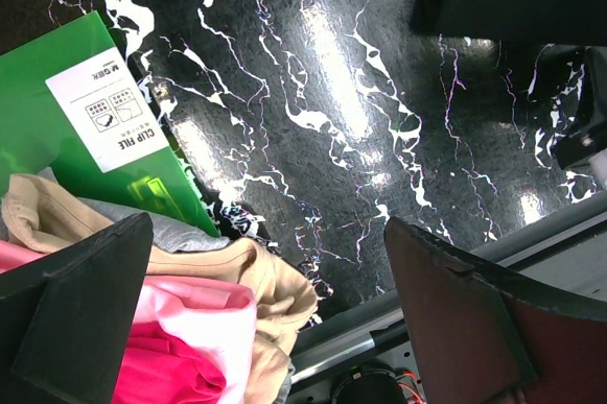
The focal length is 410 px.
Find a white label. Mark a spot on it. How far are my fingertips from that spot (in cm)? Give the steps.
Where the fingertips would meet: pixel (268, 227), depth: about 14.9 cm
White label: pixel (97, 93), depth: about 26.3 cm
Forward = object depth - fingertip depth = 26.3 - 14.9 = 11.4 cm
Right of the fingertips: about -11.3 cm
Down from the fingertips: about -7.2 cm
Total distance = sqrt(forward^2 + right^2 + down^2) = sqrt(11.4^2 + (-11.3)^2 + (-7.2)^2) = 17.6 cm
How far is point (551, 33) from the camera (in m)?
0.288
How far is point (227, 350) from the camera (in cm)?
26.3
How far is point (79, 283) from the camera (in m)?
0.095
